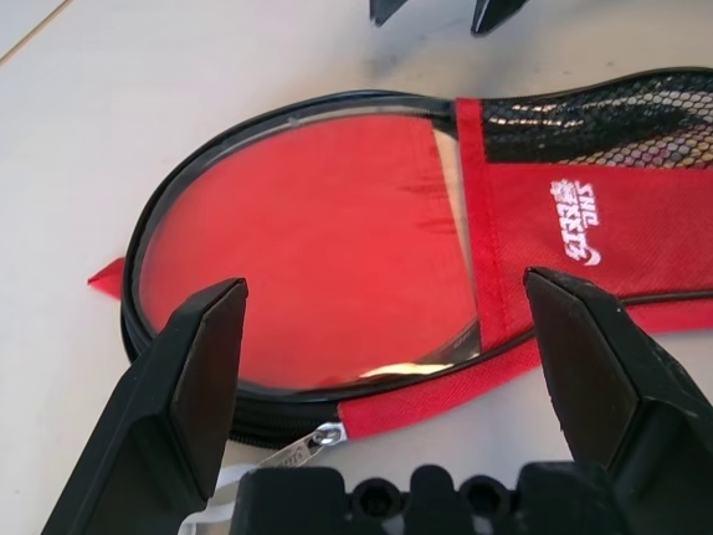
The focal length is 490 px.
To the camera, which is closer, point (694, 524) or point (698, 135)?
point (694, 524)

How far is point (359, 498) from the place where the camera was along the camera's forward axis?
62 millimetres

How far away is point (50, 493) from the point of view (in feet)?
0.63

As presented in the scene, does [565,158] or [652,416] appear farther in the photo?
[565,158]

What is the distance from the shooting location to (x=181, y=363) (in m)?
0.08

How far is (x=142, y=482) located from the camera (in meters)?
0.07

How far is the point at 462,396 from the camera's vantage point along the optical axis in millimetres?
179

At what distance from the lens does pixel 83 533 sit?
0.06 meters

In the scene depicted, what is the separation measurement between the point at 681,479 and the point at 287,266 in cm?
17.4

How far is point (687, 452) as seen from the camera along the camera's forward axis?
0.07m

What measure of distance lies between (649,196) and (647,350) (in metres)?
0.15

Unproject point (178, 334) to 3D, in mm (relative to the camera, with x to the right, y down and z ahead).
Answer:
(-34, 13, 92)

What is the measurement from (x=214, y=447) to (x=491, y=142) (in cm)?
19.3

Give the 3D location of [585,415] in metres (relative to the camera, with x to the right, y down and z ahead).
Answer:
(0.042, 0.027, 0.089)

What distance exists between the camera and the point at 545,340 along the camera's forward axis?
0.11 m

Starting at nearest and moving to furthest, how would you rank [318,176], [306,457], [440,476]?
[440,476] → [306,457] → [318,176]

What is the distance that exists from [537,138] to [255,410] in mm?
174

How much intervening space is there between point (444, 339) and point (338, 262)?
6.0 centimetres

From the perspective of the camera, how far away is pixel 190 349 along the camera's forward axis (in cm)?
8.8

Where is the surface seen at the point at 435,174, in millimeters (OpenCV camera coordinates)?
(38, -45, 238)

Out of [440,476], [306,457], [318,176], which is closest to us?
[440,476]

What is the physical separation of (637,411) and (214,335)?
76mm

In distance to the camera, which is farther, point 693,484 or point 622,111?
point 622,111
